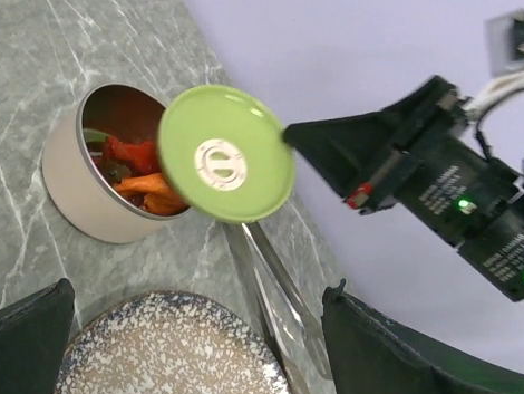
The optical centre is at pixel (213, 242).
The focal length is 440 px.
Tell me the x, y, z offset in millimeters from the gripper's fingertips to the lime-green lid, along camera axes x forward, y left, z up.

(188, -16, 82)

